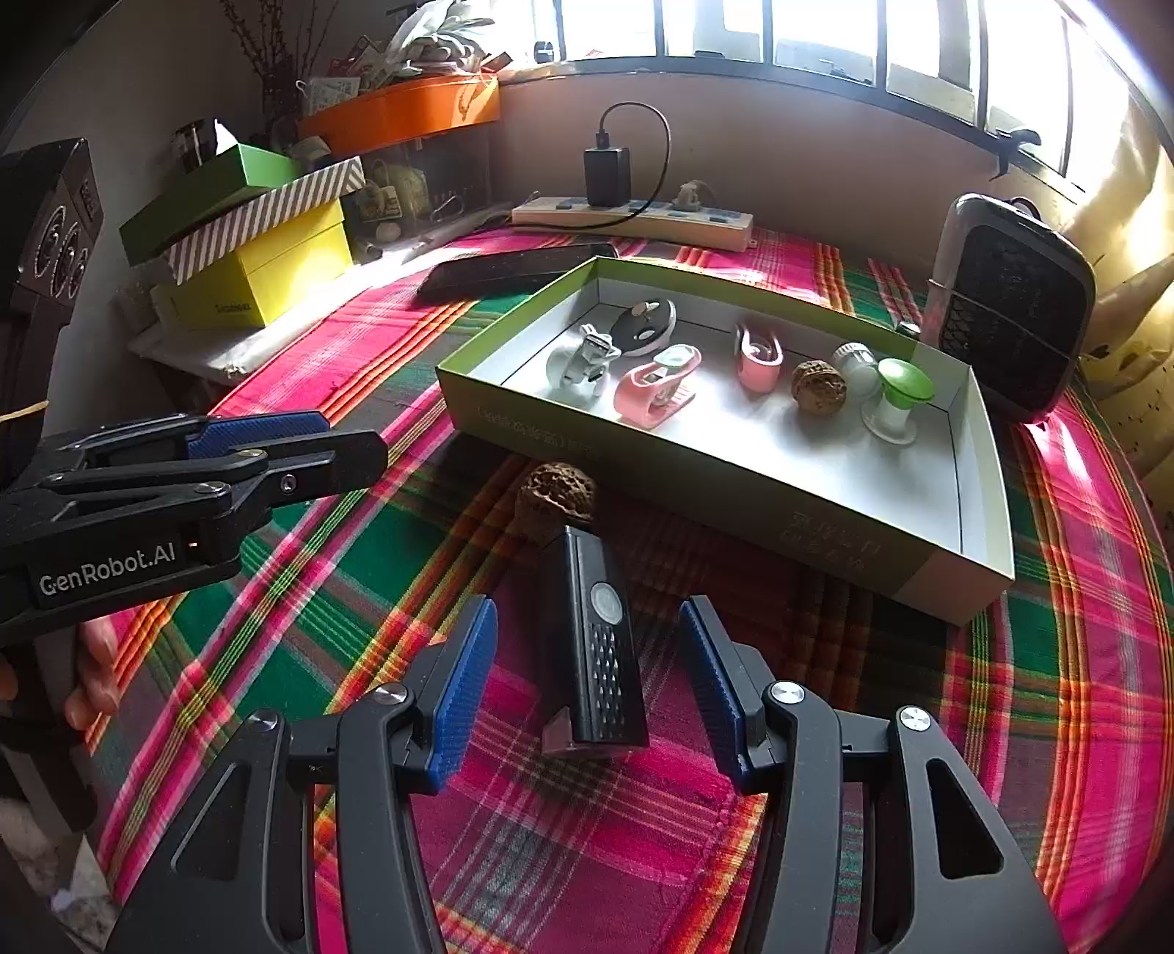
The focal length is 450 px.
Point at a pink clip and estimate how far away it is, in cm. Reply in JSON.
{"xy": [654, 389], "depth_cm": 18.4}
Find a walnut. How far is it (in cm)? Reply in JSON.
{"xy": [817, 385], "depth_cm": 18.5}
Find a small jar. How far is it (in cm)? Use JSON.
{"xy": [853, 359], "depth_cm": 19.1}
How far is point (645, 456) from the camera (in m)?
0.15
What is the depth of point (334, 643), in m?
0.14
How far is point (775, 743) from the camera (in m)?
0.07
